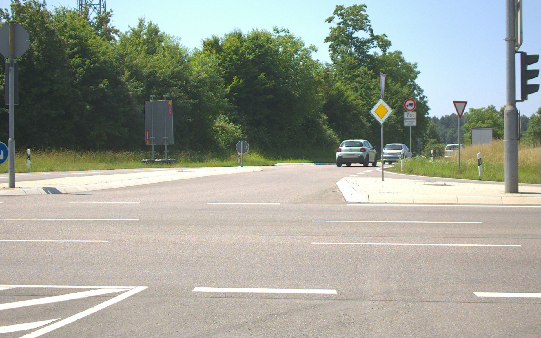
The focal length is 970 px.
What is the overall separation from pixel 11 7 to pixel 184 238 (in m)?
48.6

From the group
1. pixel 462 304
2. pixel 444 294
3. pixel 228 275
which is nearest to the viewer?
pixel 462 304

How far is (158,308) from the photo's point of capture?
9078 millimetres

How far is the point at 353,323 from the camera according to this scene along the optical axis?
333 inches

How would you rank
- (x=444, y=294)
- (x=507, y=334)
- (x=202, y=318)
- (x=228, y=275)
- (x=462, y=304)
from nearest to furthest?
(x=507, y=334) < (x=202, y=318) < (x=462, y=304) < (x=444, y=294) < (x=228, y=275)

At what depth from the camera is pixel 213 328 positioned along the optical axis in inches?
324

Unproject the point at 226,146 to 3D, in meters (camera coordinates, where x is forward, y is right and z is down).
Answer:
(75.21, -3.28, -1.52)

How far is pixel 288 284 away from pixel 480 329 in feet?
9.26

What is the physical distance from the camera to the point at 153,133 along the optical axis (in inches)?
2696

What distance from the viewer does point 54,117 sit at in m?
59.9

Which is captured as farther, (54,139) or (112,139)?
(112,139)

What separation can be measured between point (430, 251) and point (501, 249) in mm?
1109

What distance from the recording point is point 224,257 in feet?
41.9

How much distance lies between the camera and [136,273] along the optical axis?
1135 cm

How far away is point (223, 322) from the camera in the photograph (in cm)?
849

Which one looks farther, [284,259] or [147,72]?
[147,72]

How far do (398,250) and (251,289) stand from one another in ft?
12.9

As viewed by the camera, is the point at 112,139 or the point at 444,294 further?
the point at 112,139

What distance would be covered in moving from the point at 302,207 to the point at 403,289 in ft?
33.9

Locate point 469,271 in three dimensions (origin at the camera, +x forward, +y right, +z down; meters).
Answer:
(11.67, 2.43, 1.28)

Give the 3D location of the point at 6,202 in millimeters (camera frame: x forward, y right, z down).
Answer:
(21422, -5818, 817)

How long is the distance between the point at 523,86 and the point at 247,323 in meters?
16.3

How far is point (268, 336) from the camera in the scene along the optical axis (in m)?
7.80
